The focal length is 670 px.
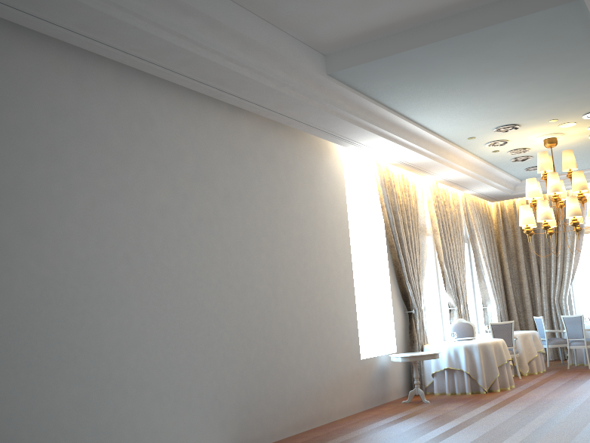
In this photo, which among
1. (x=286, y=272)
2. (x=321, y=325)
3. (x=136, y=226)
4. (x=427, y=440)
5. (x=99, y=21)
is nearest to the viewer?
(x=99, y=21)

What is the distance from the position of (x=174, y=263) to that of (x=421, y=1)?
373 cm

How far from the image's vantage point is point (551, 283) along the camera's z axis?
53.3 feet

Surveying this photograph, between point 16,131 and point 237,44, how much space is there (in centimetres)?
233

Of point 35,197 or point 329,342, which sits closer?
point 35,197

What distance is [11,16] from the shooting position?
5484 mm

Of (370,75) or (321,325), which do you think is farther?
(321,325)

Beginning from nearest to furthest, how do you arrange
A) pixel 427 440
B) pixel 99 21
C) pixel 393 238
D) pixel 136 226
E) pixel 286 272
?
1. pixel 99 21
2. pixel 136 226
3. pixel 427 440
4. pixel 286 272
5. pixel 393 238

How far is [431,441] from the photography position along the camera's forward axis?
7.38m

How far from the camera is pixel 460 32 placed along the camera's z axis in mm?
7164

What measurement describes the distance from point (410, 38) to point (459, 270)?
25.5ft

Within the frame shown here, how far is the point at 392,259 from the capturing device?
1186cm

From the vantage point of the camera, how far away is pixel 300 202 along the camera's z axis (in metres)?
9.50

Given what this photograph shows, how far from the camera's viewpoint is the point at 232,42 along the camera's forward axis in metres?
6.75

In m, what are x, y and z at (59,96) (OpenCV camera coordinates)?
(-2.14, -1.14, 6.15)

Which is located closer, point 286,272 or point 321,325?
point 286,272

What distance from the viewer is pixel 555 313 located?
52.9 feet

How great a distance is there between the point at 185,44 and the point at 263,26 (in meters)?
0.99

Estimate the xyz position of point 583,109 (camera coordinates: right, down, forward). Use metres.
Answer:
(4.47, -1.74, 10.32)

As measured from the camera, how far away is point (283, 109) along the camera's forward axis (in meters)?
8.39

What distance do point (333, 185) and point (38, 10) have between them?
227 inches

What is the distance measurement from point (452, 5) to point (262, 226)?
3.49m

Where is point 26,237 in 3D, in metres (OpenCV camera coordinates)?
(-2.25, 0.13, 5.63)
